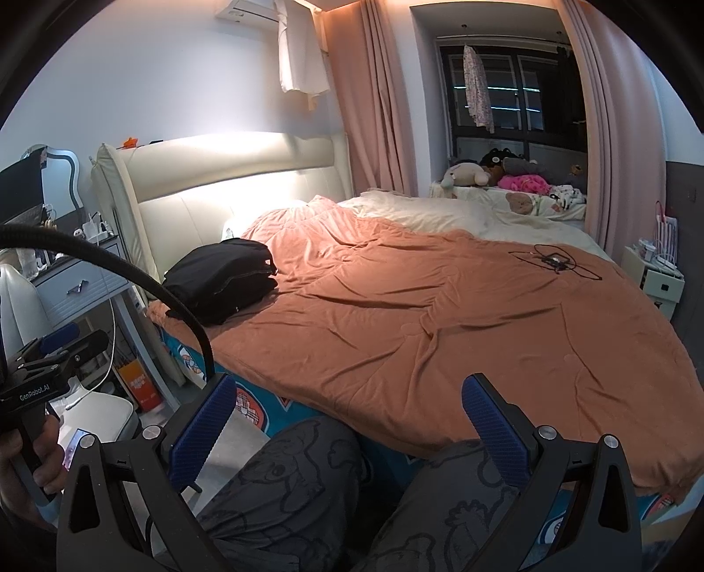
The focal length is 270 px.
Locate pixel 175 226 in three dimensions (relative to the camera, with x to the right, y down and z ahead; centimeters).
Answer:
(-64.2, -25.5, 85.9)

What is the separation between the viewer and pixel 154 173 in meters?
0.781

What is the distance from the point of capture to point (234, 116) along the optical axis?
1048 millimetres

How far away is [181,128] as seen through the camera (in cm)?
86.0

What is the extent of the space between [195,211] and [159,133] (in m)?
0.400

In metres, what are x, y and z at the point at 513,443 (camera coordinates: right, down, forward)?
(0.051, 0.046, 0.068)

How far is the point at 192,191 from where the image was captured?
3.031 feet

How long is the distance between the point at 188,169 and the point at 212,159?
12.2 cm

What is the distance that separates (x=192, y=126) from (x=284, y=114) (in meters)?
0.556

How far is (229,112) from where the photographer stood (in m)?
1.020

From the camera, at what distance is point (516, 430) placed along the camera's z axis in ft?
0.230

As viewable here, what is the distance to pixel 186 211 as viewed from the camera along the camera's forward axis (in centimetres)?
89.4

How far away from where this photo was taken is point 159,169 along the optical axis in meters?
0.792

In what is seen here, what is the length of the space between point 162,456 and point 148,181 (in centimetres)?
109.6

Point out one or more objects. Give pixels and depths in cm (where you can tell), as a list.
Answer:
- orange blanket (418, 317)
- pants (220, 280)
- cream headboard (211, 176): 99.2 cm
- tangled black cable (557, 260)
- grey nightstand (84, 282)
